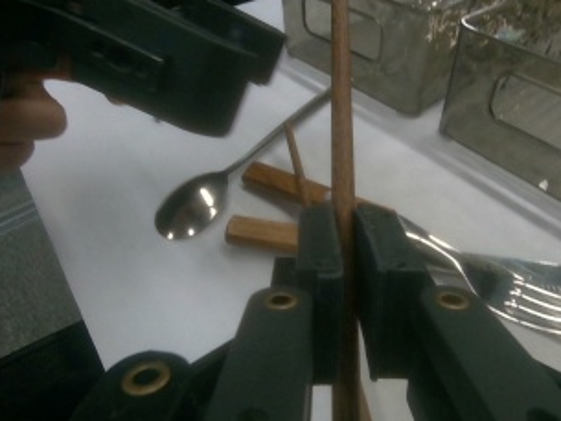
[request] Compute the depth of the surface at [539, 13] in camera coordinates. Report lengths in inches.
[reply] Around 10.8 inches
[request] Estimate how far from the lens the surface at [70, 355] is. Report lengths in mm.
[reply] Around 322 millimeters
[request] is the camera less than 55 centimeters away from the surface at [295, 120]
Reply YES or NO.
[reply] YES
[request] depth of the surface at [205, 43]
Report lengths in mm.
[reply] Around 90 millimeters
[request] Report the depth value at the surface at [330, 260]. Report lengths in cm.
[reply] Around 7.2 centimeters
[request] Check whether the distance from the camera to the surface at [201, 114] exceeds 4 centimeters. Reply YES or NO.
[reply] YES
